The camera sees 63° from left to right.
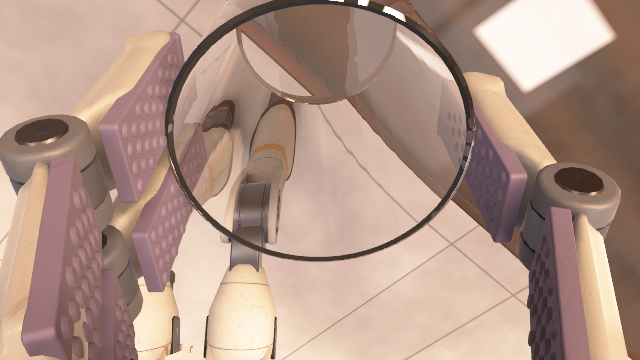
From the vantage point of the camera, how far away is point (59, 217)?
0.237ft

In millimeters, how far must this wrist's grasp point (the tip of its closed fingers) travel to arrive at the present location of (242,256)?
709

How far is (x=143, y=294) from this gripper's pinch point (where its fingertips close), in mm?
726

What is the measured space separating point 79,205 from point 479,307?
5.394 ft

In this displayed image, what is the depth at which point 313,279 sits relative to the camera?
1.509 metres

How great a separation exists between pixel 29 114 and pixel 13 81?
8.2cm

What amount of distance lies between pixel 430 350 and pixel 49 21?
1.424 metres

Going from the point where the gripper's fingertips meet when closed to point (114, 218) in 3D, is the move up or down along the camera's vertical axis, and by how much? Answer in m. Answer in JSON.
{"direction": "down", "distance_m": 0.020}

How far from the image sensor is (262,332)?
2.520 ft

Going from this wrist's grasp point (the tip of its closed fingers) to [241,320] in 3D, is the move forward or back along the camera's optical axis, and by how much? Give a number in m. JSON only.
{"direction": "forward", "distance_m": 0.628}

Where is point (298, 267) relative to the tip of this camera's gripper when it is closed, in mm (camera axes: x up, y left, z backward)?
(-260, 61, -1348)

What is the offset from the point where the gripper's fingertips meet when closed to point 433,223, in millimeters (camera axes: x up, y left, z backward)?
(-128, -304, -1262)

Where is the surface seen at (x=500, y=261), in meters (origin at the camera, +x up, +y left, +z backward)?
(-0.231, -0.512, -1.479)

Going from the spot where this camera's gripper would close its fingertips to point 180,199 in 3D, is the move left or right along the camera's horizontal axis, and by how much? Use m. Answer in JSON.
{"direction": "left", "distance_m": 0.035}

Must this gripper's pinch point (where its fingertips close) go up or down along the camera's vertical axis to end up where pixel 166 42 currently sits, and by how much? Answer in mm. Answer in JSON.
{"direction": "up", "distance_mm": 22}

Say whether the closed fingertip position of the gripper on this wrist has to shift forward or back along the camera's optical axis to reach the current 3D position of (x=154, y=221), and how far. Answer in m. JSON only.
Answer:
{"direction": "back", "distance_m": 0.019}

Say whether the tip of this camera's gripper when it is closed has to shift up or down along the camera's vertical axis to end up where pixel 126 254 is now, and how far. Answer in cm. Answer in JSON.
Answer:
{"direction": "down", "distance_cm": 2.7}

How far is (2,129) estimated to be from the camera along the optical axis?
3.967ft

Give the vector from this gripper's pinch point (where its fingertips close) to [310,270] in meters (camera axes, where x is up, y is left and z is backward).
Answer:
(-0.270, 0.027, -1.355)

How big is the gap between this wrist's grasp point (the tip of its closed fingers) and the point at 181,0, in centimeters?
101.8
